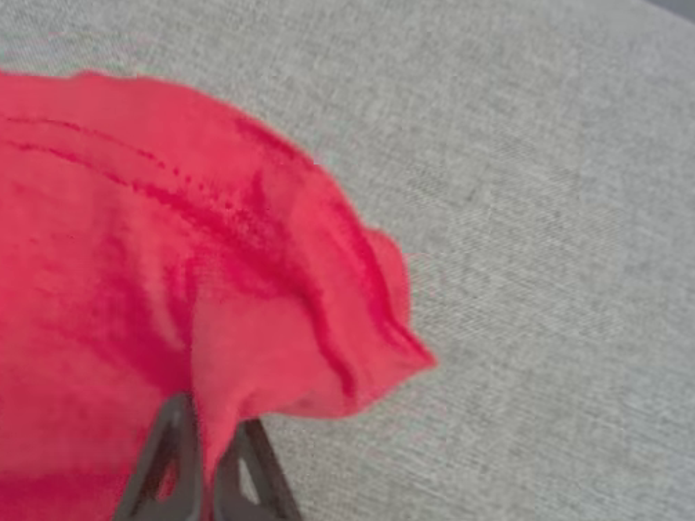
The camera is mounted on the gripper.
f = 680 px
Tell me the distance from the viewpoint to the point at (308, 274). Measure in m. 0.143 m
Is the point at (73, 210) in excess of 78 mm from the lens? yes
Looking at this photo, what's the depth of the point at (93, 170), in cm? 13.9 cm
